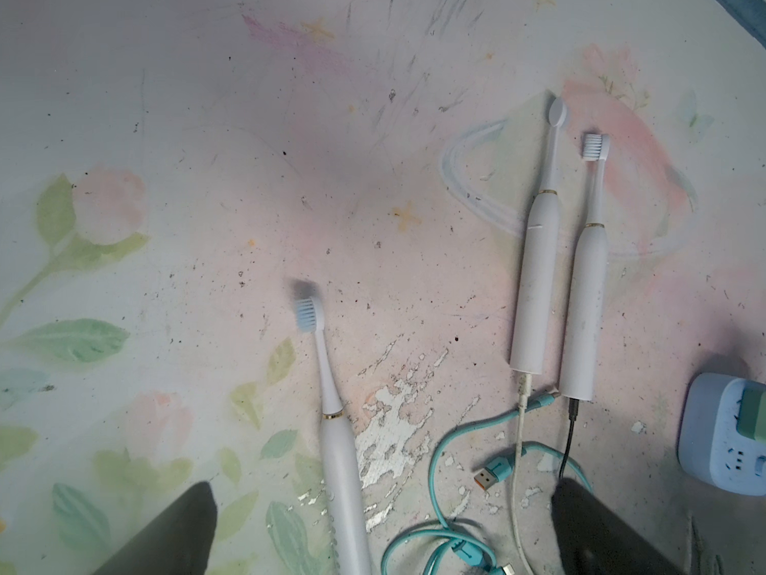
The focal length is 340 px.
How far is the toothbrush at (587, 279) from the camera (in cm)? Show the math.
Real size ~ 21.3 cm
Opposite edges: (575, 400), (602, 134)
Apparent size = sqrt((602 - 575)**2 + (400 - 134)**2) = 267 px
Depth = focal length * real size / apparent size = 340 * 21.3 / 267 = 27.1 cm
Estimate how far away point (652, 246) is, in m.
0.323
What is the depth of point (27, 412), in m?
0.201
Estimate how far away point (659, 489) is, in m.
0.327
